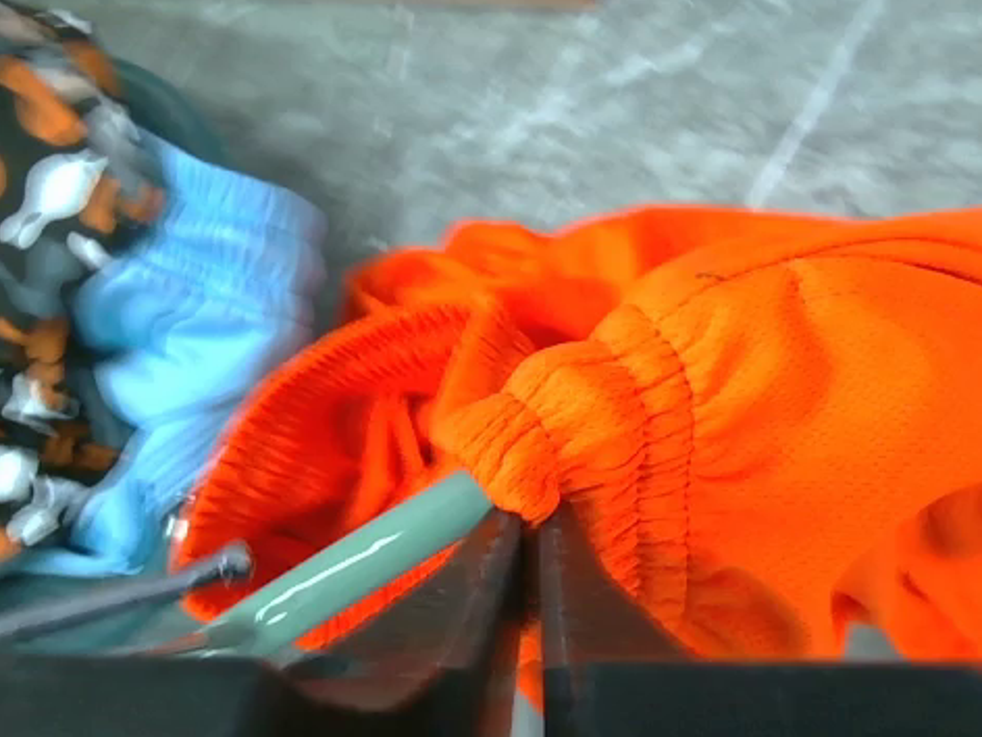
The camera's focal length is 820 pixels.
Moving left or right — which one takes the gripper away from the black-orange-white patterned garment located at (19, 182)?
right
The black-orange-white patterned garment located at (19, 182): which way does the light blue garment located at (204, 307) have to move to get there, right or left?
left
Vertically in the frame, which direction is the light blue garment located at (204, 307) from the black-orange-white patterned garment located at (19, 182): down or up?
down
